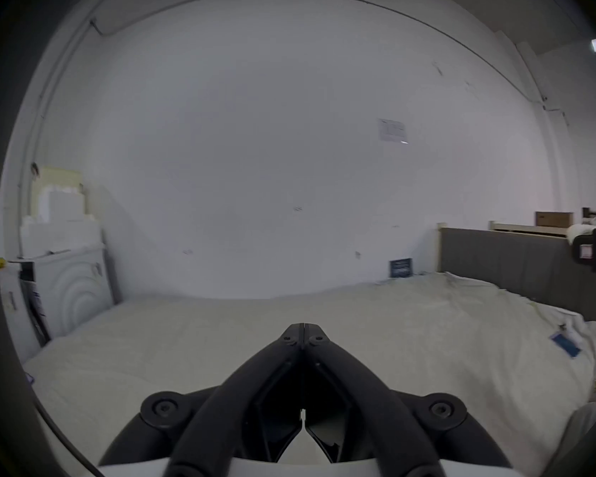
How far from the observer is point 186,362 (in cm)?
47.0

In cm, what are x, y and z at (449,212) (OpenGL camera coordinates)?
(111.4, 19.3, -120.8)

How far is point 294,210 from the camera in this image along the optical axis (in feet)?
3.573

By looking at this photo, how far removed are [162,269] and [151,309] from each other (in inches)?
11.27

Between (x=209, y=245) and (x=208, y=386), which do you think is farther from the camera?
(x=209, y=245)

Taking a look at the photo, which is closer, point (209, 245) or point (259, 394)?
point (259, 394)

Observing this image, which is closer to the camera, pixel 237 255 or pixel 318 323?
pixel 318 323

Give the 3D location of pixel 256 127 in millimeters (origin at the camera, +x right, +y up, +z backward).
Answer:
(-239, 634, -1022)

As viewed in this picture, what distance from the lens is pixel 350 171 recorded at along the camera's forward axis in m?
1.106

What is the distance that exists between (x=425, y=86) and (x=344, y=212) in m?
1.331

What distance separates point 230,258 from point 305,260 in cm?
41.9

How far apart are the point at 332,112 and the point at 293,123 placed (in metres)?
0.256

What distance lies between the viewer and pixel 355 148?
1097 mm

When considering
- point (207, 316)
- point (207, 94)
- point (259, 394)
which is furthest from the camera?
point (207, 94)

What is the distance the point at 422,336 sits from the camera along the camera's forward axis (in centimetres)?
52.6

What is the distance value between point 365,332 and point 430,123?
1.499m

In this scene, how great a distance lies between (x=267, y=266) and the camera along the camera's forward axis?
1.096 m

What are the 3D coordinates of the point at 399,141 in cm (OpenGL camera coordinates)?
(67.2, 64.2, -112.4)

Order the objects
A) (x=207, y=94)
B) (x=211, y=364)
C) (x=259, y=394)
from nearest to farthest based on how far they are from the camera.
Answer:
(x=259, y=394) → (x=211, y=364) → (x=207, y=94)

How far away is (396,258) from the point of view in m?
1.183

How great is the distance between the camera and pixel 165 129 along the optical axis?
0.955 metres

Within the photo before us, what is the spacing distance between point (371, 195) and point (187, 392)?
123.3 cm

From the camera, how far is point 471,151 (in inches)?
46.84
